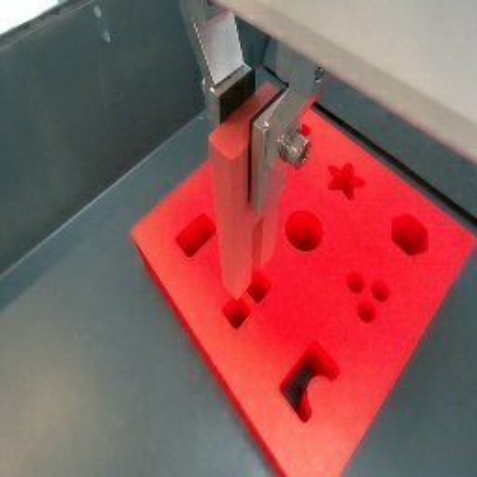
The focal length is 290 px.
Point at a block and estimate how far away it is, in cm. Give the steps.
Position in the image: (308, 353)
Endpoints: (216, 376), (383, 166)
Size in pixels = √((383 - 216)² + (376 - 166)²) = 268 px
True size ≈ 22.8 cm
Depth = focal length × true size / size in pixels = 290 × 22.8 / 268 = 24.7 cm
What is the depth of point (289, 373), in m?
0.225
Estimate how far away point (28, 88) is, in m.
0.287
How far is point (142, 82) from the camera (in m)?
0.359
